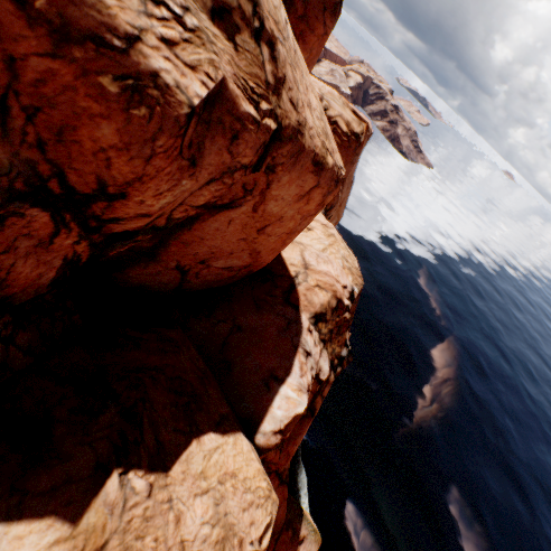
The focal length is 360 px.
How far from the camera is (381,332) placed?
5058cm

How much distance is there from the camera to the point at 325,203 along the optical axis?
18298mm

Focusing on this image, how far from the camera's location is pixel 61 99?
22.5 feet

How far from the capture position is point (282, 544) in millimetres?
25445

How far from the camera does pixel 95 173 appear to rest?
8.00 meters

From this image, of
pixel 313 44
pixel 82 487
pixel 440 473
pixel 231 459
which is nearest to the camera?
pixel 82 487

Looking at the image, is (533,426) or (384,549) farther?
(533,426)

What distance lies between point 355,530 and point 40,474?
30.9m

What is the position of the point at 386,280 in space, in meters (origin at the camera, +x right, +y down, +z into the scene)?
(19.38, 0.71, 60.81)

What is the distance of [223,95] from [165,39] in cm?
195

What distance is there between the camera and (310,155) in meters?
14.4

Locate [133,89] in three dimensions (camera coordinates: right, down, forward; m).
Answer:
(-2.86, -3.83, 7.29)

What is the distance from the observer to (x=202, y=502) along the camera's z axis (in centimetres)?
1183

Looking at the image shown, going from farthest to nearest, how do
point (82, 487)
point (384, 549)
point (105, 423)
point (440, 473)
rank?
point (440, 473)
point (384, 549)
point (105, 423)
point (82, 487)

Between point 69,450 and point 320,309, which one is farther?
point 320,309

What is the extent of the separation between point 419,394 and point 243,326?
37.2m

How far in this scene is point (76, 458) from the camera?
888 cm

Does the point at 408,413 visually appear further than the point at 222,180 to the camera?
Yes

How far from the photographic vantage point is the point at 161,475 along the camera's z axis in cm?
1090

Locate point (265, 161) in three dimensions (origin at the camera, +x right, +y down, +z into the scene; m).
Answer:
(-0.29, -4.05, 12.50)

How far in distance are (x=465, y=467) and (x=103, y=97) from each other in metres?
52.2

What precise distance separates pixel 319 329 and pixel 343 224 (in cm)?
4590

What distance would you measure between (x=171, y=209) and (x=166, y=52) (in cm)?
424
